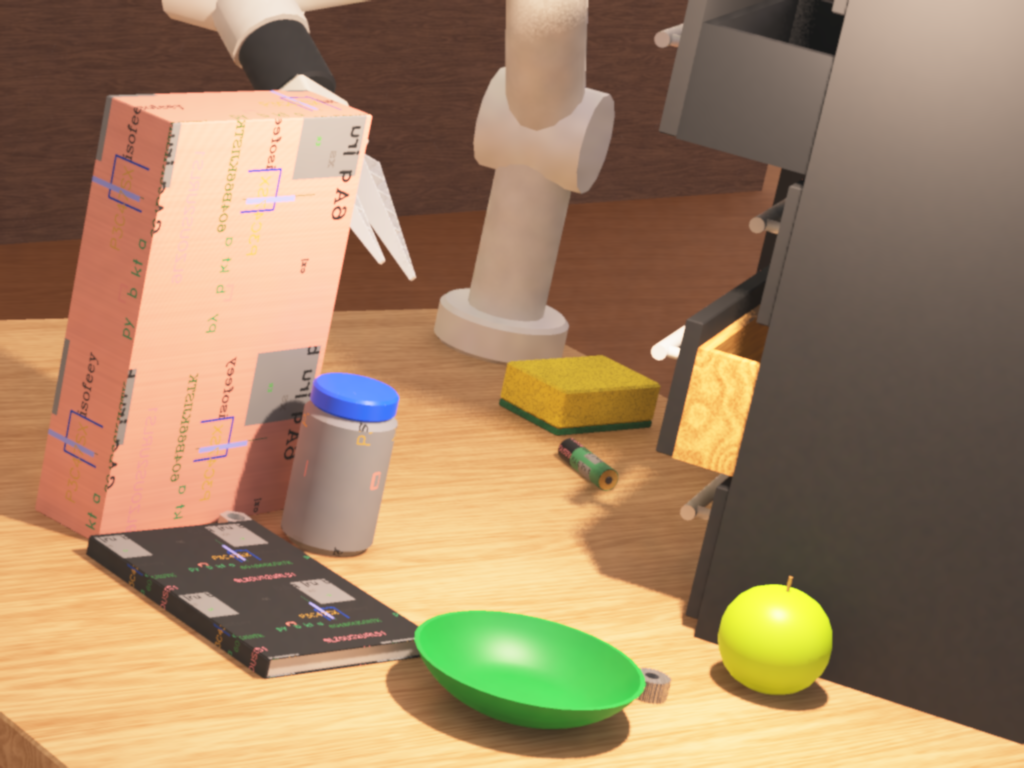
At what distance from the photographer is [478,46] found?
6657mm

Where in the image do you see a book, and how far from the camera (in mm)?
(257,597), 1902 mm

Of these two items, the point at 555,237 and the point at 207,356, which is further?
the point at 555,237

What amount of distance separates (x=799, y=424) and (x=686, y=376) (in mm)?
85

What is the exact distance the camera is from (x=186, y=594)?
6.174 ft

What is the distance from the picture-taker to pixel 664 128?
197.9 cm

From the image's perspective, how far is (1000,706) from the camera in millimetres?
1973

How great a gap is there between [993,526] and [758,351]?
27.2 cm

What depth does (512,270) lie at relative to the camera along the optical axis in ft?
8.381

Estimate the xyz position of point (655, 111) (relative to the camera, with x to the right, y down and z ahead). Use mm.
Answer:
(346, -657, 7242)

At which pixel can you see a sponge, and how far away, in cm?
[579,395], 239.9 cm

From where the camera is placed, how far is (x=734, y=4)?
2024mm

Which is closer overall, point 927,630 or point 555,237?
point 927,630

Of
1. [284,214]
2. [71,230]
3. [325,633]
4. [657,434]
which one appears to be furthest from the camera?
[71,230]

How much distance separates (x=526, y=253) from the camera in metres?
2.550

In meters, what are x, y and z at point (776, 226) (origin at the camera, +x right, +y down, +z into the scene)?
(0.180, -0.107, 2.046)

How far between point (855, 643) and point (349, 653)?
357mm

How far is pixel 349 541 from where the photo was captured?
2033 mm

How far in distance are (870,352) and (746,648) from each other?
0.208m
